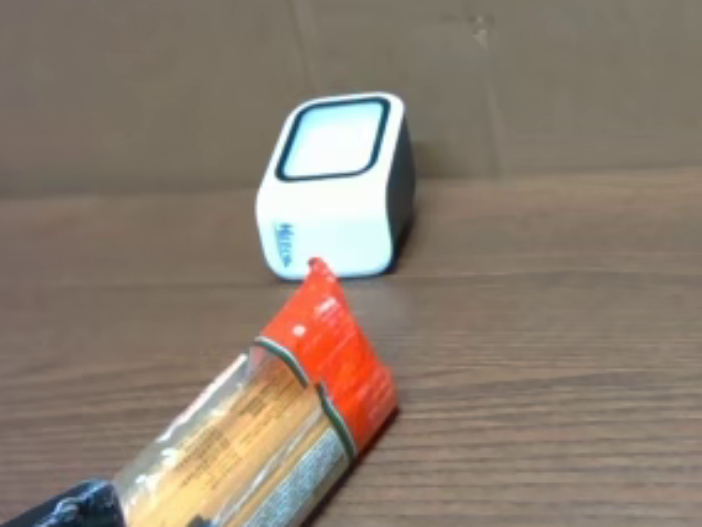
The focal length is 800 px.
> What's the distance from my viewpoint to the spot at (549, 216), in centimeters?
The z-distance from the camera to the spot at (549, 216) is 56.4 cm.
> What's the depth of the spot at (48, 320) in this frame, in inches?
The depth of the spot at (48, 320) is 23.5 in.
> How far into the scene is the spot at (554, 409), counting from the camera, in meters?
Along the camera's viewing axis, the spot at (554, 409) is 0.382 m out.
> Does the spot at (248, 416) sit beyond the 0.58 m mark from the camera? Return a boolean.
false
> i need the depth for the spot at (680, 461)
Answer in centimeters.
Looking through the camera, the spot at (680, 461) is about 32.9 cm away.
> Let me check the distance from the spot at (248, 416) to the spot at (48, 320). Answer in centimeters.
From the spot at (248, 416) to the spot at (48, 320) it is 31.0 cm.
